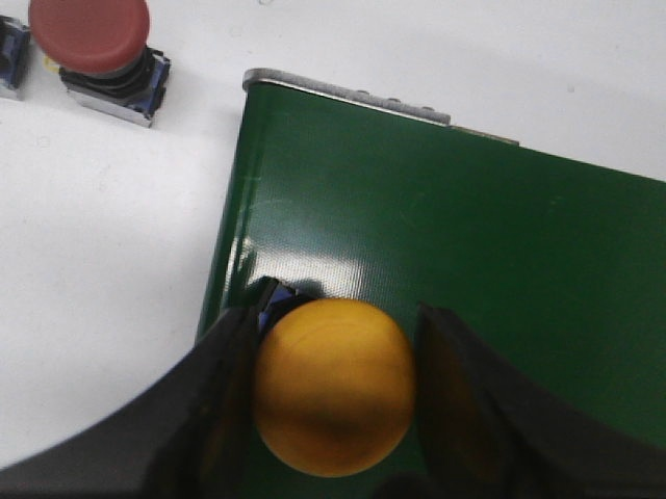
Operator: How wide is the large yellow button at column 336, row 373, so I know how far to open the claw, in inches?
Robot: 1.5 inches.
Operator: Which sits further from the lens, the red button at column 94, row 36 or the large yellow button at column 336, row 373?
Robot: The red button.
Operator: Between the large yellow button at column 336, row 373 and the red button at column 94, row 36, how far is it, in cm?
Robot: 13.8 centimetres.
